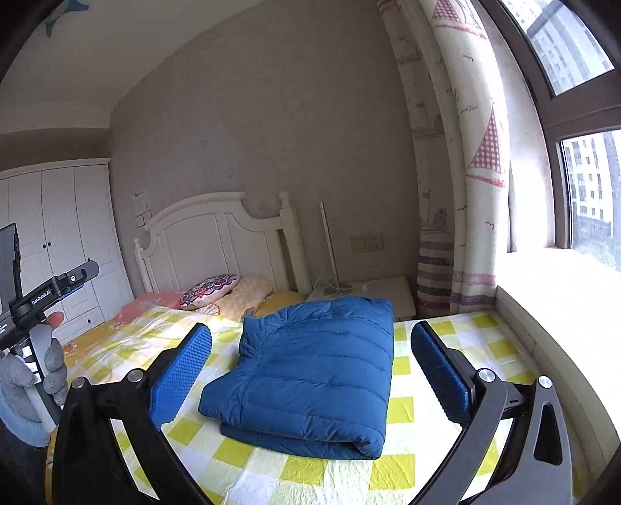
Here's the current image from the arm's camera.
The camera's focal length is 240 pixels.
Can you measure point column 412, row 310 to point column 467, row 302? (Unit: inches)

Around 14.8 inches

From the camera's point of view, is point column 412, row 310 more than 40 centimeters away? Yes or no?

Yes

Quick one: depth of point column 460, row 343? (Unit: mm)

Around 403 millimeters

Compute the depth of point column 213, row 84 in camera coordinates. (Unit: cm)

Around 120.8 centimeters

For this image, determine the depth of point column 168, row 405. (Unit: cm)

Around 6.2 centimeters

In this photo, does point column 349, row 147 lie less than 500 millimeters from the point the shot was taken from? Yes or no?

No

